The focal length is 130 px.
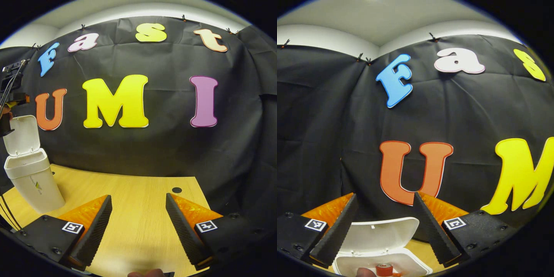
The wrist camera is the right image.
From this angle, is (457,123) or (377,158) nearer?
(457,123)

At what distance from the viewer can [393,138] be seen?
1.640 ft

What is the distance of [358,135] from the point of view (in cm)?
55.7

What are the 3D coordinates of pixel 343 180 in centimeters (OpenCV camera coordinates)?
(-37.7, 25.9, 54.6)

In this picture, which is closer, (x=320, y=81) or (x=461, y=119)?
(x=461, y=119)

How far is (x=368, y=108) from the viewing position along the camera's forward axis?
0.591 m

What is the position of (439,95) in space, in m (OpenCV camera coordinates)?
(0.099, -0.188, 0.447)

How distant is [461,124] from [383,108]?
36.8 centimetres

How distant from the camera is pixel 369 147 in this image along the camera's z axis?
1.740 ft

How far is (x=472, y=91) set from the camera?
38.9cm

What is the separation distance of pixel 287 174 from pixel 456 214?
2.480ft

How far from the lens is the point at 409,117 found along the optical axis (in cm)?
48.6

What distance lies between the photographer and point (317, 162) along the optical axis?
0.477 meters

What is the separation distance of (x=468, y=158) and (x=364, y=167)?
0.434m

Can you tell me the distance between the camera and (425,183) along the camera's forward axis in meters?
0.401

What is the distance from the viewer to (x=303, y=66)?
1.173ft

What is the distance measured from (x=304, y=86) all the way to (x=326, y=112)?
0.235m

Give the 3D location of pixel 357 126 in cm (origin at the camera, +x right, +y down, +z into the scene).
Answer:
(-29.0, -7.5, 57.0)

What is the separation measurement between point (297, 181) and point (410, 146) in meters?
0.637

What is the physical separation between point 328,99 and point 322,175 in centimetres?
49.0
